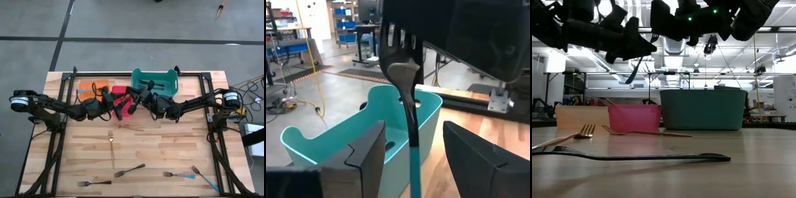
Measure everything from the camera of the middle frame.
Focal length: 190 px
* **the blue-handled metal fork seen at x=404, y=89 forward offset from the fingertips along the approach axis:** 1.4 centimeters
